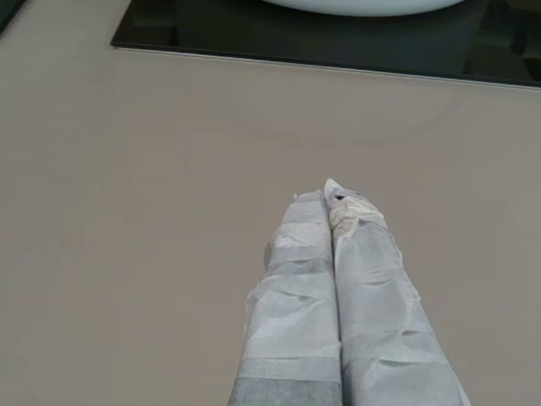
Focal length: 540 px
Checking the surface at (424, 94) against the bare counter near (0, 223), the farther from the camera turns out to be the surface at (424, 94).
Measured from the camera, the closer of the surface at (1, 181) and the surface at (456, 335) is the surface at (456, 335).
In this image, the depth of the surface at (207, 283) is roughly 10.2 inches.
Weighing the surface at (177, 366) against the surface at (149, 79) for camera distance, the nearer is the surface at (177, 366).
Going straight from the surface at (207, 283) to the bare counter near (0, 223) covers 4.6 inches.
Relative to the camera, the surface at (145, 399) sits at a depth of 8.7 inches.
